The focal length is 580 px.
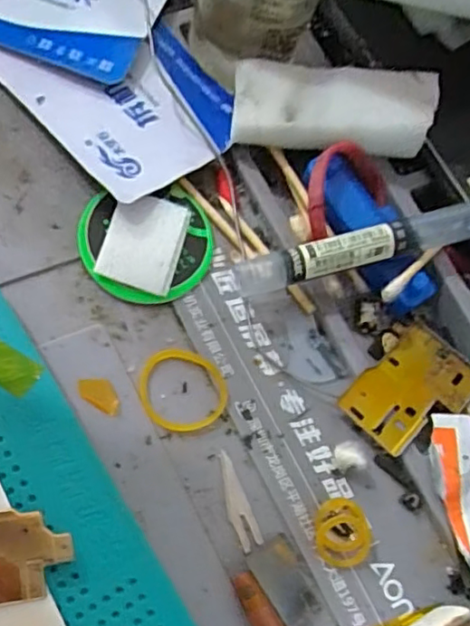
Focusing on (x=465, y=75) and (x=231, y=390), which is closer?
(x=231, y=390)

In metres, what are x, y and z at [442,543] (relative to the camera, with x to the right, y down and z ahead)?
(0.055, 0.062, 0.152)

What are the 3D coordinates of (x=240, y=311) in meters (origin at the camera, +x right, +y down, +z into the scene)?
(0.001, 0.001, 0.170)

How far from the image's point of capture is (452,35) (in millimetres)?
208

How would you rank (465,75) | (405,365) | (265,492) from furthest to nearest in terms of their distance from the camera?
(465,75) > (405,365) > (265,492)

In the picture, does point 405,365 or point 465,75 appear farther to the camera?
point 465,75

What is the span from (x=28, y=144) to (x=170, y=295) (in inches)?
2.41

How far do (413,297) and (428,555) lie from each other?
71mm

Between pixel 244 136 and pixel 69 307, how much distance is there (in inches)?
2.78

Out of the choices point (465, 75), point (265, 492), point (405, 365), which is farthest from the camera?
point (465, 75)

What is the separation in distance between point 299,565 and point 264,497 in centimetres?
2.0

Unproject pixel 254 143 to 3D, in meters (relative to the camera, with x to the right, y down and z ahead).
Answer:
(0.004, -0.046, 0.186)

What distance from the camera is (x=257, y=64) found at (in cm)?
18.9

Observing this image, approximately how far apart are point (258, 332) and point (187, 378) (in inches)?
0.99

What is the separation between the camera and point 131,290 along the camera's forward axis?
164 mm

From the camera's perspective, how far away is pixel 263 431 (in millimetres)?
155

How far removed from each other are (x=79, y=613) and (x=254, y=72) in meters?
0.155

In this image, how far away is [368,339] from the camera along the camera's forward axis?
177 mm

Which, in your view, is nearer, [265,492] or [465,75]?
[265,492]

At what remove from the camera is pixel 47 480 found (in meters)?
0.130

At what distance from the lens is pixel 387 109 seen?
18.3cm

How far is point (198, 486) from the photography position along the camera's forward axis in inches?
5.69

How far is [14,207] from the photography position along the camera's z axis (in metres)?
0.168
